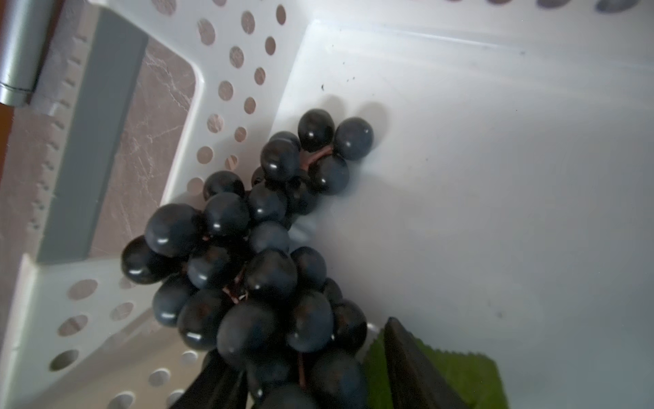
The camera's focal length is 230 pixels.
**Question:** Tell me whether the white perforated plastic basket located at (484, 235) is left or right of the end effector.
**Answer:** right

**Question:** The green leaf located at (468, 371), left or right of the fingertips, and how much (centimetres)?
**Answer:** right: 5.9 centimeters

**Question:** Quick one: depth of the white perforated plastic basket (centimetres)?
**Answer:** 9.5 centimeters

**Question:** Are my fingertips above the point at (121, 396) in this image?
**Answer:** yes

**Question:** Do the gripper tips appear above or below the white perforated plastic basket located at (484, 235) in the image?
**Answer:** below

